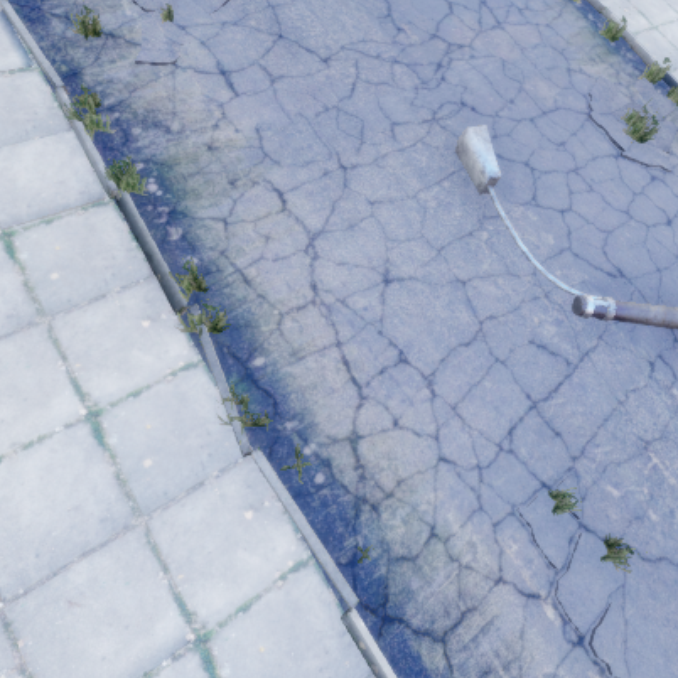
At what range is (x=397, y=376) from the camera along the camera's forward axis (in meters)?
5.58

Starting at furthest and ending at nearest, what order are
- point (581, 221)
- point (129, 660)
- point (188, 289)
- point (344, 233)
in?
1. point (581, 221)
2. point (344, 233)
3. point (188, 289)
4. point (129, 660)

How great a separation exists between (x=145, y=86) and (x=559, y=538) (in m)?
6.69

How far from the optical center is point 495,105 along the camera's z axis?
291 inches

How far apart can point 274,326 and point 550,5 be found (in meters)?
7.92

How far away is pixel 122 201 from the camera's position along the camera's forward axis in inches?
224

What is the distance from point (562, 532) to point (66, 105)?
654 cm

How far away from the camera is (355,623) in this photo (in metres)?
4.58

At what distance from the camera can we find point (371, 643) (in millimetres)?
4565

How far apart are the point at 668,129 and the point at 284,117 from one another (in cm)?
617

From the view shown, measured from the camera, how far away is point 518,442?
5.54 meters

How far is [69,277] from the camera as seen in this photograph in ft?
17.8

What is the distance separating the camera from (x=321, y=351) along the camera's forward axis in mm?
5548

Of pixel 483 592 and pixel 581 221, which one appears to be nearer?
pixel 483 592

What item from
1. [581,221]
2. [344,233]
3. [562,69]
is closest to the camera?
[344,233]

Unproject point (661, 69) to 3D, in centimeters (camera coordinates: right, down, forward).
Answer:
(540, -449, 800)

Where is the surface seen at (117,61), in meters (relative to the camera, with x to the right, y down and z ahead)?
(-2.63, -3.34, 6.47)

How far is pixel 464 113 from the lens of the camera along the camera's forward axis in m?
7.22

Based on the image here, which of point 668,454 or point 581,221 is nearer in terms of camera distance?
point 668,454

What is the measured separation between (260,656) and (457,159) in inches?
227

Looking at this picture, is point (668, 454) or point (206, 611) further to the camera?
point (668, 454)

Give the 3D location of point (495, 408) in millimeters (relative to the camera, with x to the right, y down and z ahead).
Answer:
(1656, 716, 5629)

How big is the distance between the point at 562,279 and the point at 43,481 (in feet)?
18.6
